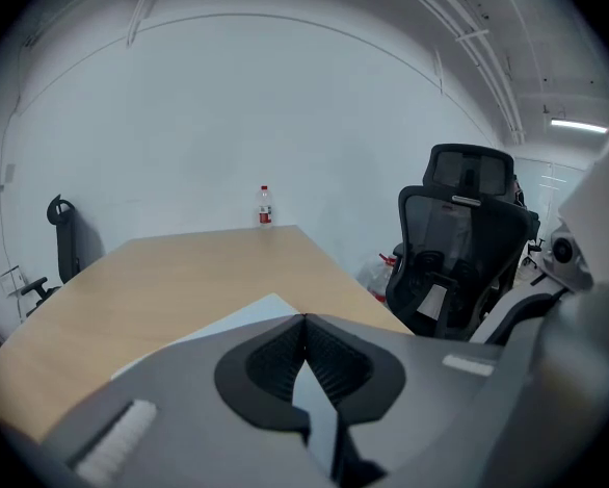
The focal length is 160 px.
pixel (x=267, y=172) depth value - 788 millimeters
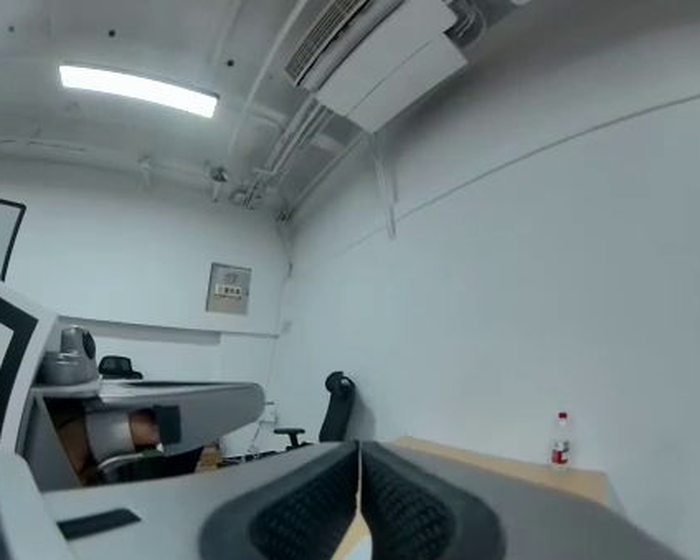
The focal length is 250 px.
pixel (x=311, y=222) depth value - 2917 millimeters
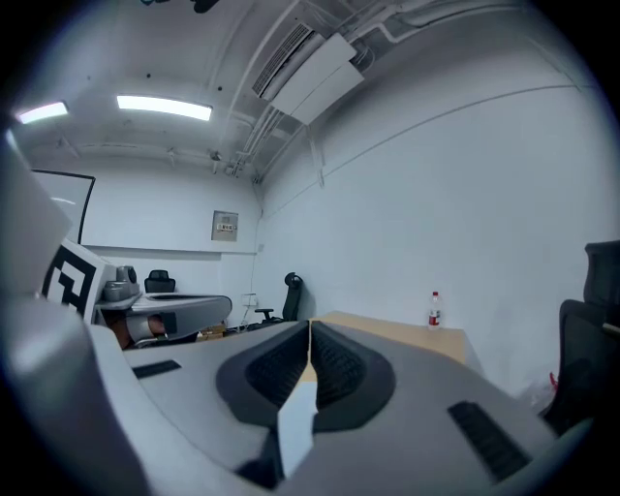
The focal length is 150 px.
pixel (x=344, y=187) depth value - 1336 millimeters
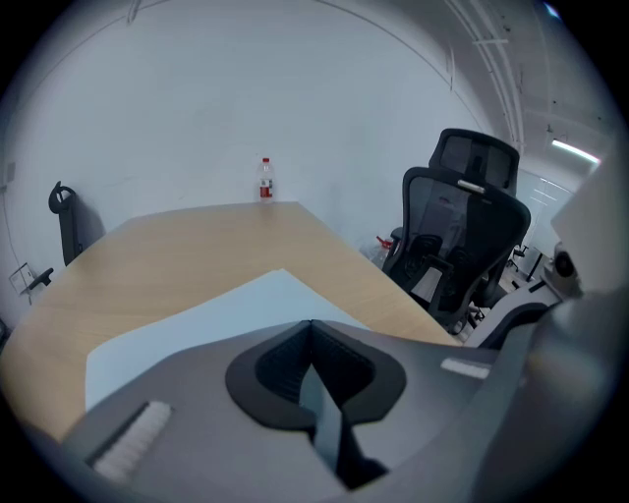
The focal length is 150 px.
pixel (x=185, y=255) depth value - 281 millimeters
